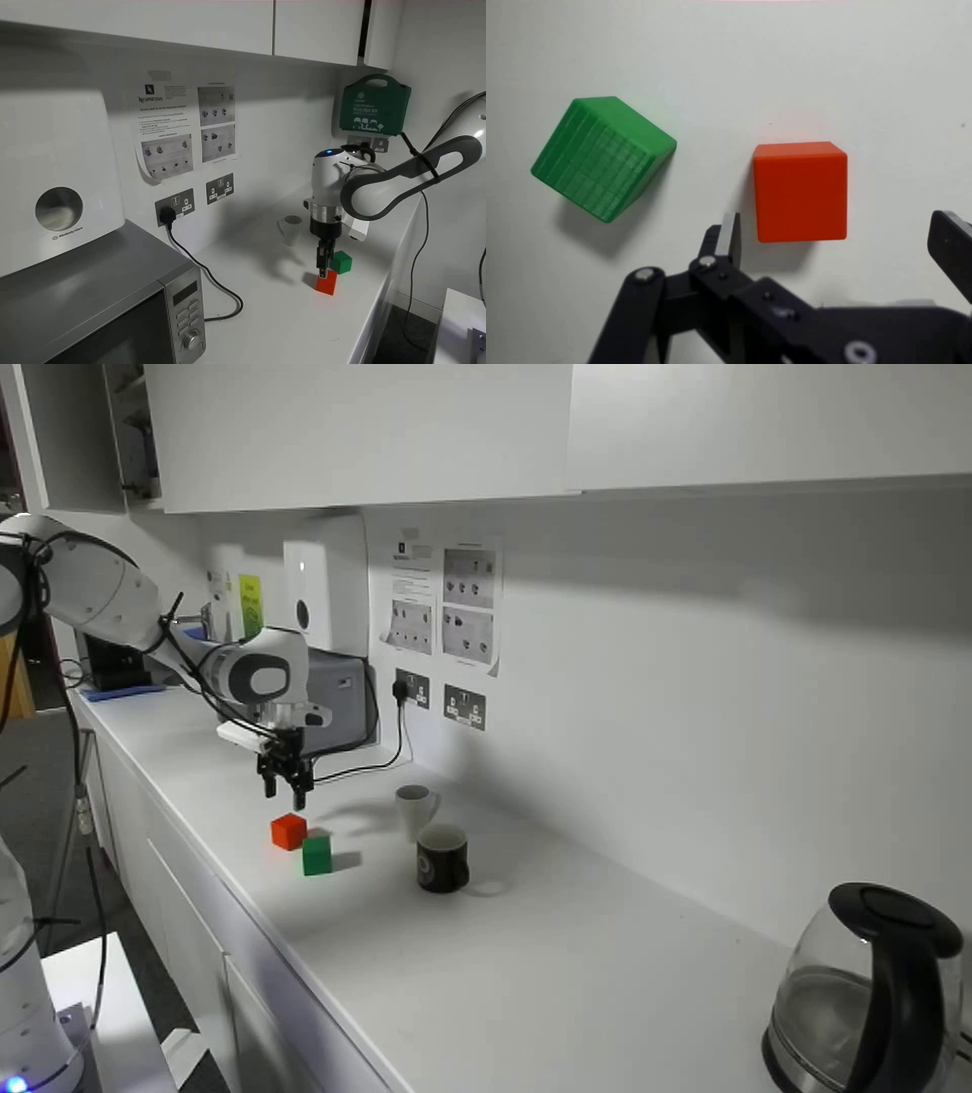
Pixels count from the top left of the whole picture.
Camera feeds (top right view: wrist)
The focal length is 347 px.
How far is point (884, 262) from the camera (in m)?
0.248
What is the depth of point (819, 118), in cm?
22.3
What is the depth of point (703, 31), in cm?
21.1
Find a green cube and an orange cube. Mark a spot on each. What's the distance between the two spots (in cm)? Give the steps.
Green cube: pixel (598, 157), depth: about 17.8 cm
Orange cube: pixel (800, 199), depth: about 18.3 cm
Offset across the image: about 10.6 cm
Depth offset = 18.3 - 17.8 = 0.5 cm
Straight-line distance = sqrt(offset across the image^2 + depth offset^2) = sqrt(10.6^2 + 0.5^2) = 10.6 cm
